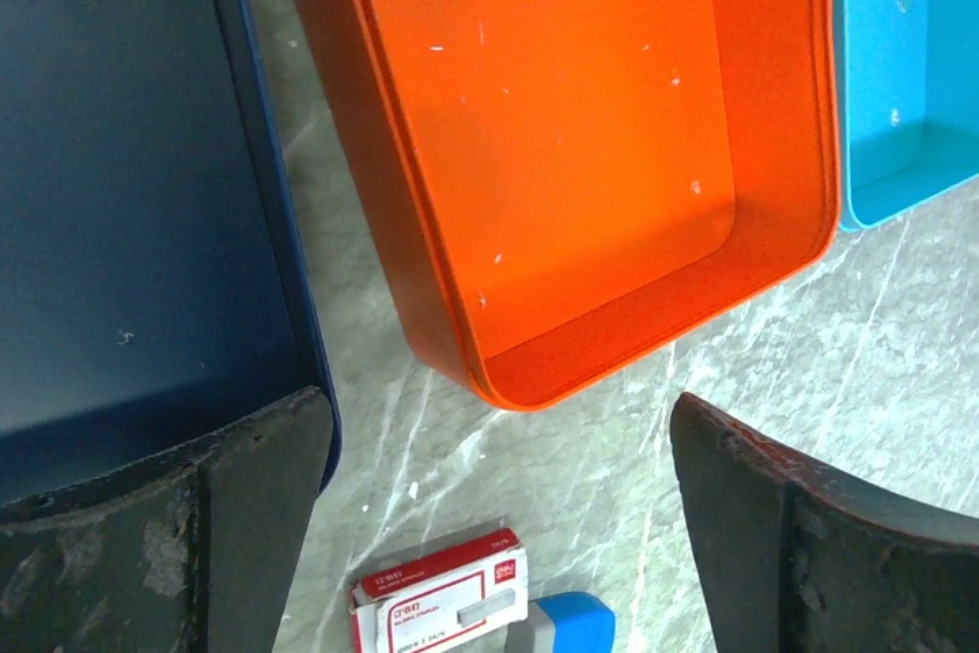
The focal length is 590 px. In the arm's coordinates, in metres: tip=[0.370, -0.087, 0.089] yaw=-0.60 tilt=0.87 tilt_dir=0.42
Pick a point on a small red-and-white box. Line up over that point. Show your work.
Small red-and-white box: at (441, 597)
Where the gripper would land: (389, 342)
Error right in the picture ~ 0.014 m
Error up in the picture ~ -0.104 m
Picture right, in the arm's axes = (cos(yaw), sin(yaw)) = (cos(-0.60), sin(-0.60)) = (0.825, -0.565)
Picture up, in the arm's axes = (-sin(yaw), cos(yaw)) = (0.565, 0.825)
Move = error right * picture right + error up * picture up = 0.014 * (0.825, -0.565) + (-0.104) * (0.565, 0.825) = (-0.047, -0.094) m
Target = tip + move = (0.370, -0.087) + (-0.047, -0.094) = (0.323, -0.181) m
Length of the move = sqrt((-0.047)**2 + (-0.094)**2) = 0.105 m
Lined up before moving (within 0.02 m)? 0.105 >= 0.02, so no
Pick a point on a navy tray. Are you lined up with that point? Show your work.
Navy tray: at (132, 327)
Where the gripper would land: (389, 342)
Error right in the picture ~ -0.080 m
Error up in the picture ~ 0.012 m
Picture right, in the arm's axes = (cos(yaw), sin(yaw)) = (cos(-0.60), sin(-0.60)) = (0.825, -0.565)
Picture up, in the arm's axes = (-sin(yaw), cos(yaw)) = (0.565, 0.825)
Move = error right * picture right + error up * picture up = -0.080 * (0.825, -0.565) + 0.012 * (0.565, 0.825) = (-0.059, 0.055) m
Target = tip + move = (0.370, -0.087) + (-0.059, 0.055) = (0.311, -0.032) m
Length of the move = sqrt((-0.059)**2 + 0.055**2) = 0.081 m
Lined up (within 0.02 m)? 0.081 >= 0.02, so no
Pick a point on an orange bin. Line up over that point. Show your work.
Orange bin: at (589, 139)
Where the gripper would land: (389, 342)
Error right in the picture ~ 0.088 m
Error up in the picture ~ 0.079 m
Picture right, in the arm's axes = (cos(yaw), sin(yaw)) = (cos(-0.60), sin(-0.60)) = (0.825, -0.565)
Picture up, in the arm's axes = (-sin(yaw), cos(yaw)) = (0.565, 0.825)
Move = error right * picture right + error up * picture up = 0.088 * (0.825, -0.565) + 0.079 * (0.565, 0.825) = (0.117, 0.015) m
Target = tip + move = (0.370, -0.087) + (0.117, 0.015) = (0.487, -0.072) m
Length of the move = sqrt(0.117**2 + 0.015**2) = 0.118 m
Lined up before moving (within 0.02 m)? 0.118 >= 0.02, so no
